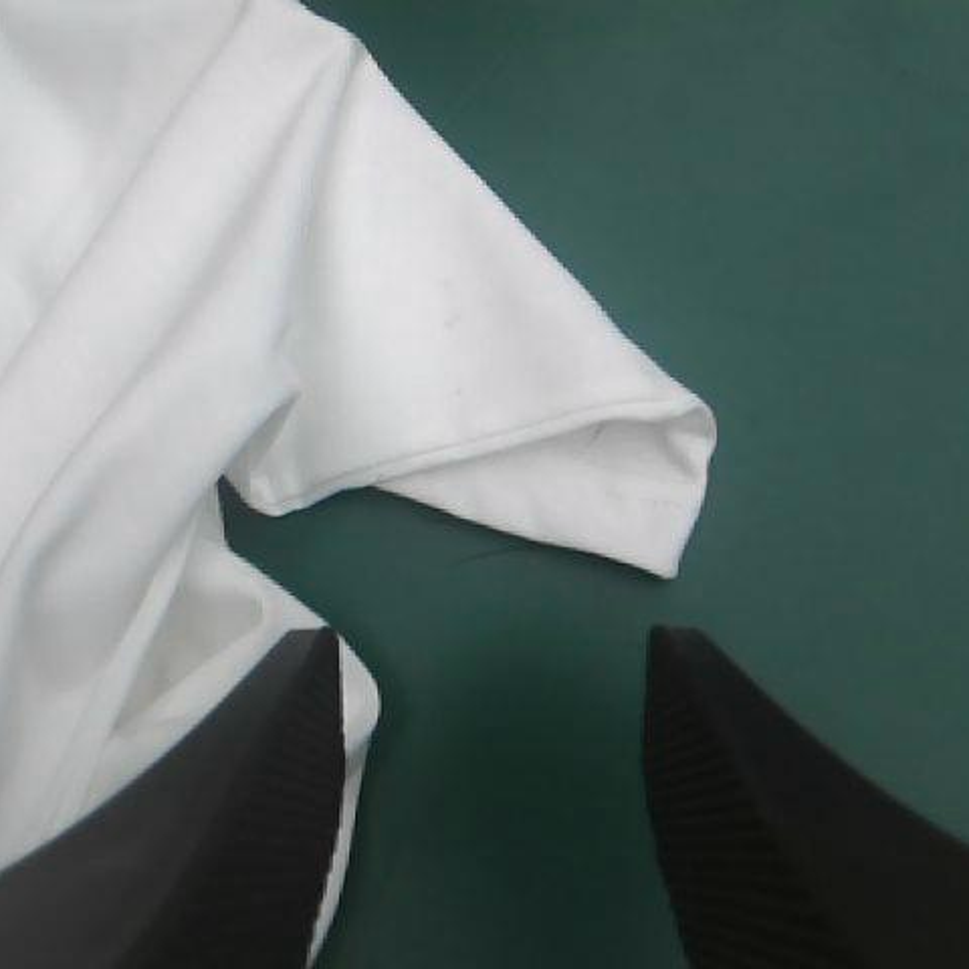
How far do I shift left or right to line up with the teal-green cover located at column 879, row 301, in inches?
right by 3.6 in

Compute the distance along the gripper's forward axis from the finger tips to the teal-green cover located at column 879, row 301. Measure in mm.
about 126 mm

